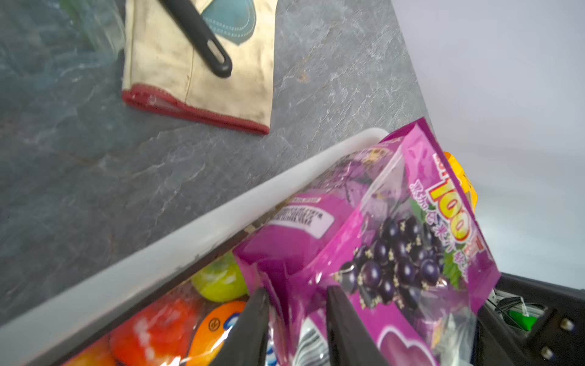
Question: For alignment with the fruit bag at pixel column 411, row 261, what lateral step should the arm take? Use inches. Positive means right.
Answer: 2.6

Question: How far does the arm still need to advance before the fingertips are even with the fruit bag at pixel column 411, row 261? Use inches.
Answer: 0.8

